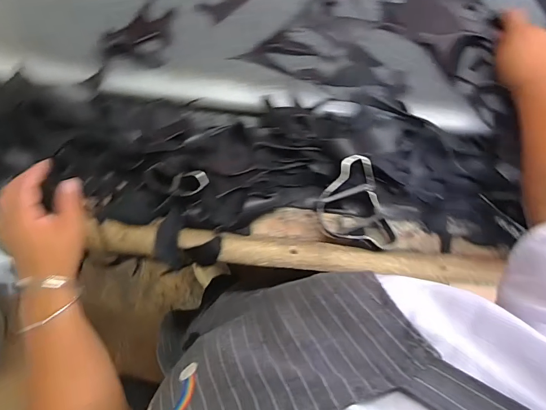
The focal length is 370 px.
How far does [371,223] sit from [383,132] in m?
0.134

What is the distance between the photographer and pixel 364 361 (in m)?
0.246

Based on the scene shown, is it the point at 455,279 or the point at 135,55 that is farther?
the point at 135,55

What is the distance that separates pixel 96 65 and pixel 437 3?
1.698 ft

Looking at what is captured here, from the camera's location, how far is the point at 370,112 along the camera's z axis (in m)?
0.540

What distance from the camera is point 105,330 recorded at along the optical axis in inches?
51.46

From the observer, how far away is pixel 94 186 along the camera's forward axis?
0.531 m

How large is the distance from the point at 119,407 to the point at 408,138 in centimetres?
51.0

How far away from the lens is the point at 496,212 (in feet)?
1.702

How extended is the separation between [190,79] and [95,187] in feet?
0.694

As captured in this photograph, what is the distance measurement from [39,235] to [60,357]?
0.415ft

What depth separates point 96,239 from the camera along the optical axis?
0.478 m

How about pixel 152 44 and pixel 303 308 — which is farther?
pixel 152 44

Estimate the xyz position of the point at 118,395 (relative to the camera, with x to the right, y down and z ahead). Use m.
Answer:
(-0.165, 0.203, 0.391)

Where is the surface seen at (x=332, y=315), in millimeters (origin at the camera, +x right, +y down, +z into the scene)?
(46, 85, 285)

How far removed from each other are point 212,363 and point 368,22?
0.523 meters

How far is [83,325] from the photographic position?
1.281ft

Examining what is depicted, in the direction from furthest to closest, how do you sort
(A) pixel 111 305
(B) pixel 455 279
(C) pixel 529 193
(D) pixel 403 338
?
1. (A) pixel 111 305
2. (B) pixel 455 279
3. (C) pixel 529 193
4. (D) pixel 403 338

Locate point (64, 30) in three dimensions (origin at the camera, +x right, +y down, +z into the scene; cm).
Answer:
(-30.2, -25.1, 52.5)

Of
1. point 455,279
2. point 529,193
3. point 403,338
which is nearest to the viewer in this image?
point 403,338

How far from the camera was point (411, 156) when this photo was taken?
54.5 cm

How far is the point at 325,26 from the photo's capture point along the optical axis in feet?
1.844

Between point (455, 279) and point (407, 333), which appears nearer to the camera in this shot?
point (407, 333)
